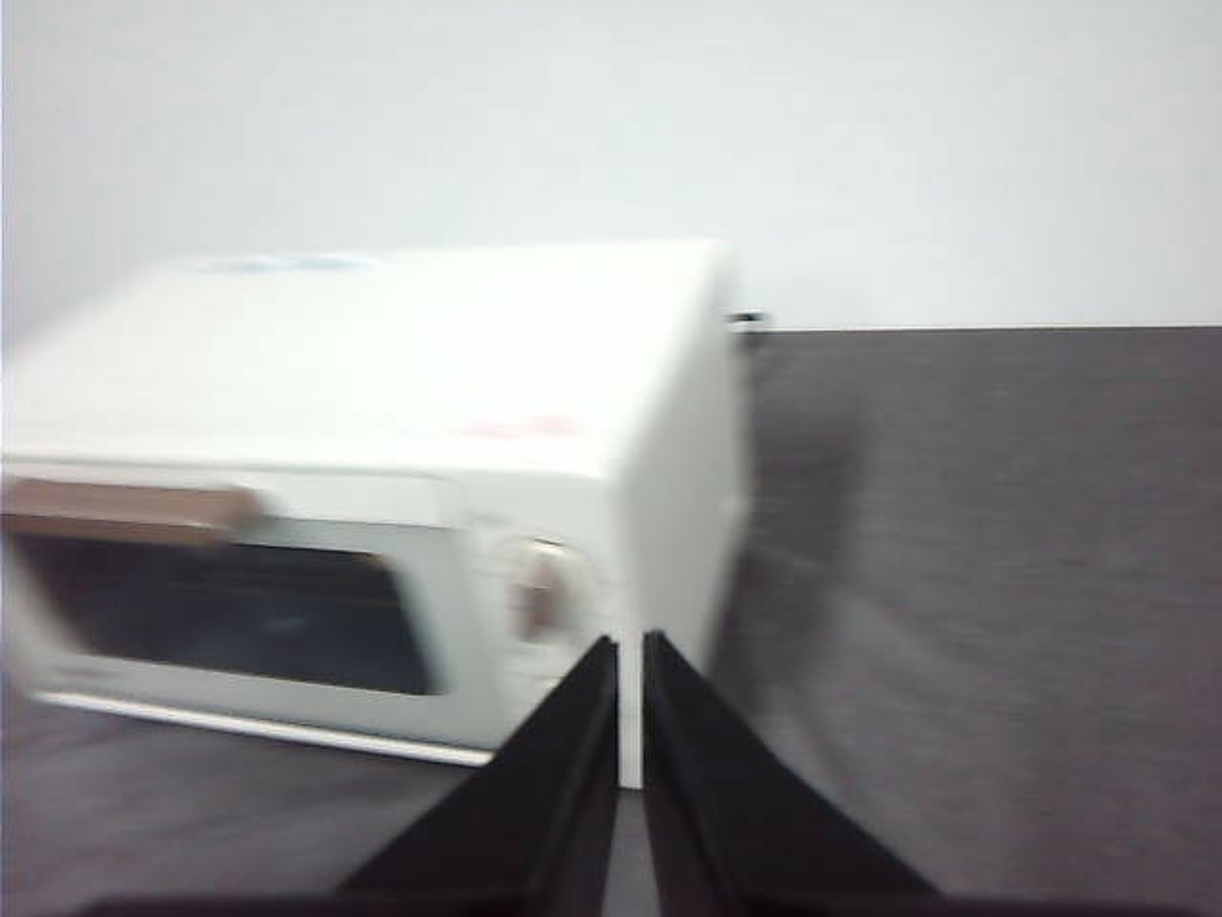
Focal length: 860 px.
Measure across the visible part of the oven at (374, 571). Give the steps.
Real size: about 26.5 cm
Edges: (374, 253), (374, 749)
Size in the image = 749 - 253 = 496 px
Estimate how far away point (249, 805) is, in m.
0.440
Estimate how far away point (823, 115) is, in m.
0.652
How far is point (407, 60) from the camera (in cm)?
70.7
